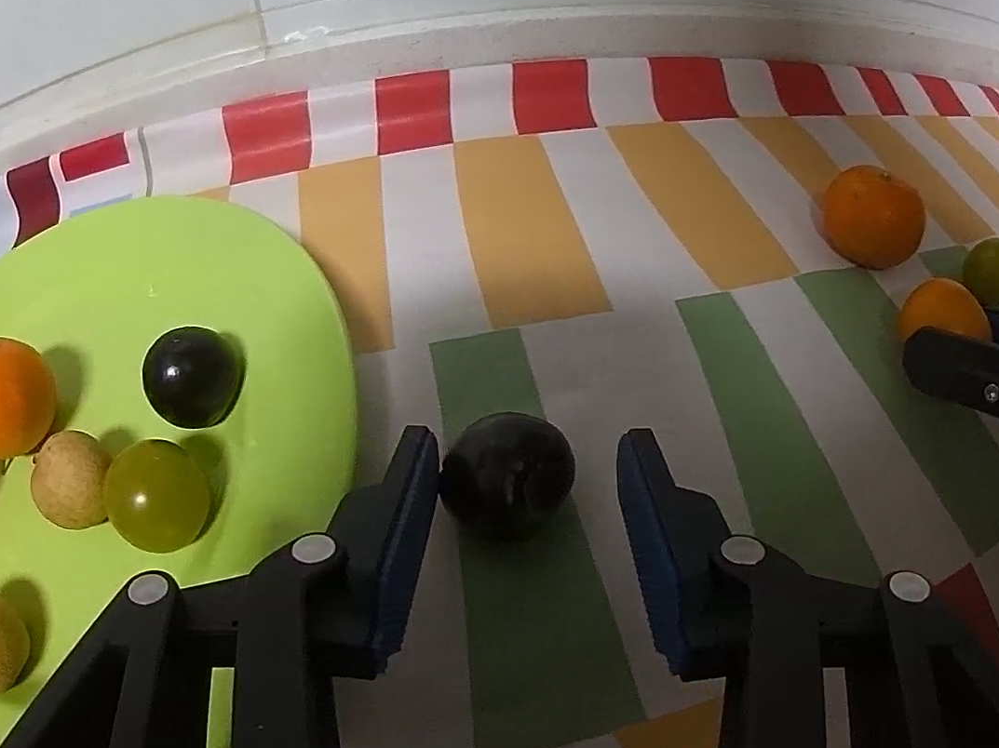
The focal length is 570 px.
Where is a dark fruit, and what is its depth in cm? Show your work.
Position in the image: (505, 478)
Edge pixels: (467, 529), (545, 421)
Apparent size = sqrt((545 - 467)**2 + (529 - 421)**2) = 133 px
True size ~ 2.9 cm
Distance = focal length * true size / apparent size = 570 * 2.9 / 133 = 12.4 cm
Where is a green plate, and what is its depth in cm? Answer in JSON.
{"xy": [106, 281], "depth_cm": 17.3}
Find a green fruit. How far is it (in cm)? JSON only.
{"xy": [991, 268], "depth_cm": 17.0}
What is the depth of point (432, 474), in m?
0.11
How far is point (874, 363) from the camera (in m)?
0.16
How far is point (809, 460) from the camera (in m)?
0.14
